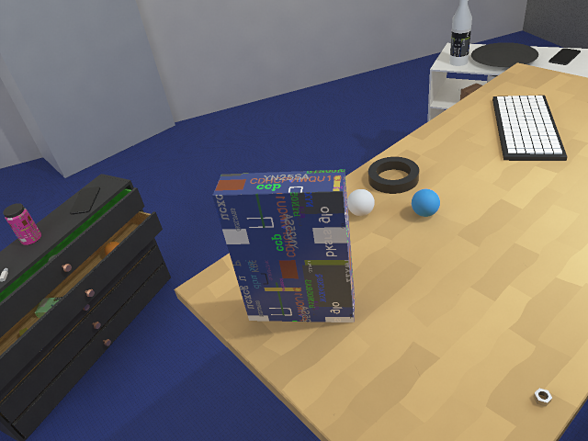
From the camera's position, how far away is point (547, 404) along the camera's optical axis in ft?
2.183

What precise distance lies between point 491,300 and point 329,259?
30.0cm

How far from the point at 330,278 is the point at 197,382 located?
128.4 cm

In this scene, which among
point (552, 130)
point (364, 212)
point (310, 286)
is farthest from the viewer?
point (552, 130)

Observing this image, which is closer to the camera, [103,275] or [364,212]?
[364,212]

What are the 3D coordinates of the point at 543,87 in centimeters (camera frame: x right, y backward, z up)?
(69.5, -135.8, 37.0)

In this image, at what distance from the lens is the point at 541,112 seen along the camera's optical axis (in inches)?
48.35

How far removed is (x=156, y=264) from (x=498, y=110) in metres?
1.547

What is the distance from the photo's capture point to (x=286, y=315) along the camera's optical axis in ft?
2.720

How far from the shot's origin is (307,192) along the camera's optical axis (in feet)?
2.151

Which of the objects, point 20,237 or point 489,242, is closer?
point 489,242

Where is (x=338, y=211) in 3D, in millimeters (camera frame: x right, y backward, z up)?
(61, -670, 12)

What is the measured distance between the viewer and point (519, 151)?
1.109 meters

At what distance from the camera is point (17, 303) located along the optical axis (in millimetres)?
1570

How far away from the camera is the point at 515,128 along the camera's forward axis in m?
1.186

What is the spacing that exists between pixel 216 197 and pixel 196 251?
5.938 ft

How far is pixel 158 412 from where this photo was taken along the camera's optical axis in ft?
5.820
